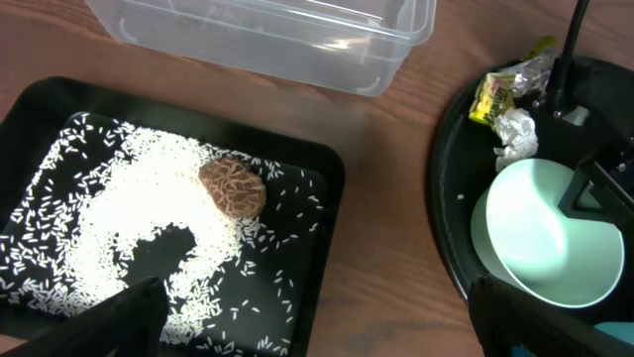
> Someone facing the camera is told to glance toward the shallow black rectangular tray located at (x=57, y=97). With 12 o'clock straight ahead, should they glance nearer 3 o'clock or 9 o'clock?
3 o'clock
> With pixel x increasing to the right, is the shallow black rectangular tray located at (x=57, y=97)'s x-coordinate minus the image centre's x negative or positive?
negative
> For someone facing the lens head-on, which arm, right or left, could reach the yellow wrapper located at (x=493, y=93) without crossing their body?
left
